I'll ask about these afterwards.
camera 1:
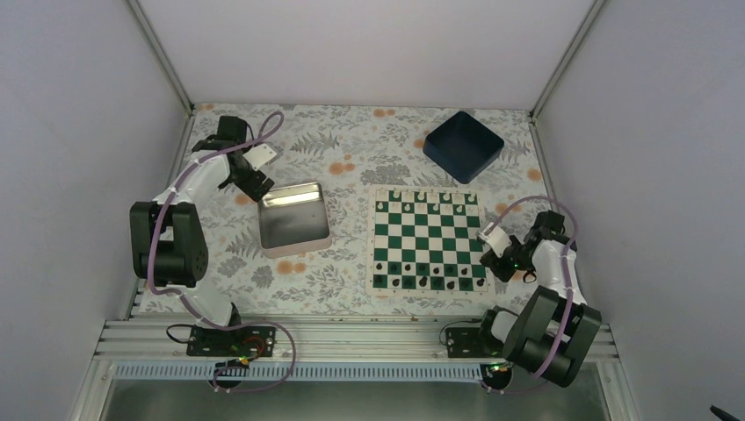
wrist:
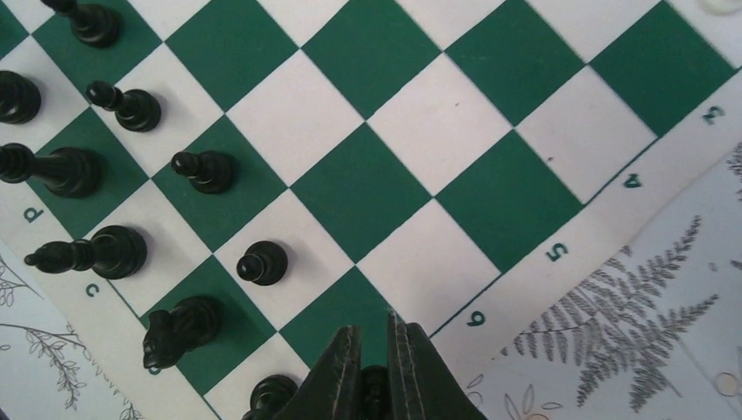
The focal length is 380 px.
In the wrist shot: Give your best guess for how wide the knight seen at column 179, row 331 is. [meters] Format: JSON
{"result_m": 0.015}
